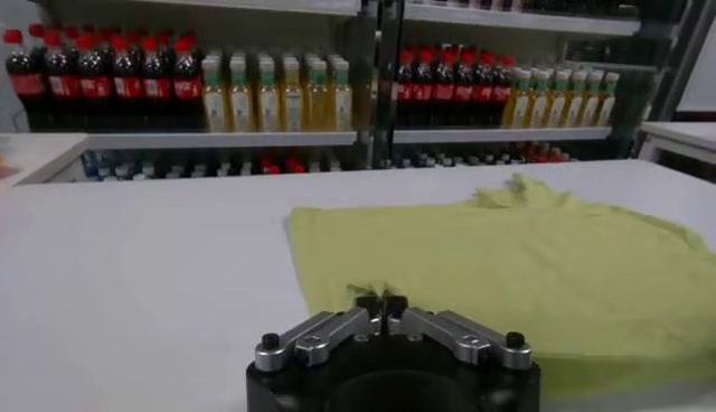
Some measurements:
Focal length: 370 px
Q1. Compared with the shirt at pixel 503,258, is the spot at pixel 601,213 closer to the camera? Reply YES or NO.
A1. NO

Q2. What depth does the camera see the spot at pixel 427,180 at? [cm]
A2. 63 centimetres

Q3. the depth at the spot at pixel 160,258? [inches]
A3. 16 inches

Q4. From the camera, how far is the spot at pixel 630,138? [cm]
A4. 134 centimetres

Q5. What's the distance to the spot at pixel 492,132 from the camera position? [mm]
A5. 1250 millimetres

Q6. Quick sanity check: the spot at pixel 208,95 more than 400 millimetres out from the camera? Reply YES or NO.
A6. YES

